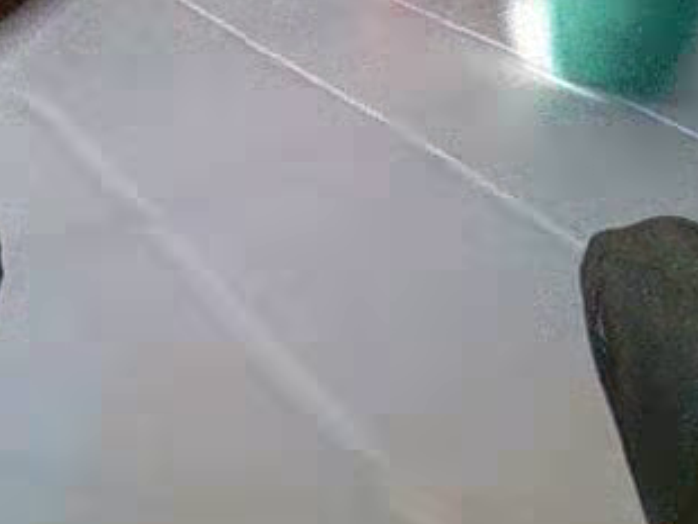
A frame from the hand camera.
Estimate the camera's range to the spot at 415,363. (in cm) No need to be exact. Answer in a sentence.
The spot at 415,363 sits 21 cm from the camera.
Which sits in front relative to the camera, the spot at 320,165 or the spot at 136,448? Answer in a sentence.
Weighing the spot at 320,165 against the spot at 136,448 for camera distance, the nearer is the spot at 136,448.
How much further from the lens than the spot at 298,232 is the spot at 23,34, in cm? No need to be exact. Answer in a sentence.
Along the optical axis, the spot at 23,34 lies beyond the spot at 298,232 by 11 cm.
